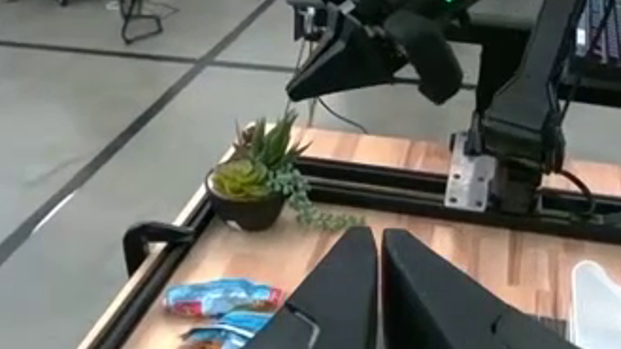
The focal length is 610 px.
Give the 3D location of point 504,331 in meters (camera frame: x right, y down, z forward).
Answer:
(0.022, 0.017, 0.068)

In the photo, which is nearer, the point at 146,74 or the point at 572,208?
the point at 572,208

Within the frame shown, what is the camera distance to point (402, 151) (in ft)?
2.889

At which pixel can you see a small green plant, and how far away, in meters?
[259, 170], 0.731 meters

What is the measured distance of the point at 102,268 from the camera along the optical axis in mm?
1953

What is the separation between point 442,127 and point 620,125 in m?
0.725

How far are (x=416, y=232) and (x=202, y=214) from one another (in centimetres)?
26.0

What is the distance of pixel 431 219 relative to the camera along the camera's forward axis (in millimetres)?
755

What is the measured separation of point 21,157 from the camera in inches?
99.54

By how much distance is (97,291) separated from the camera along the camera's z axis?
1.865 m

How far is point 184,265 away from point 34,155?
6.814 feet

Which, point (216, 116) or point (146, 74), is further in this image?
point (146, 74)

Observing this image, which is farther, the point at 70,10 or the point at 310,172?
the point at 70,10

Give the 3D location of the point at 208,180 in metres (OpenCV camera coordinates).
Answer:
(-0.120, 0.006, 0.727)

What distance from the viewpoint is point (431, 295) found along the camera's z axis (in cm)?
7.8

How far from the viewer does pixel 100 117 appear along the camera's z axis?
277.9 cm

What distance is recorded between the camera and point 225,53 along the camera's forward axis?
10.903 ft

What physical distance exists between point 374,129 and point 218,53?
1143 millimetres
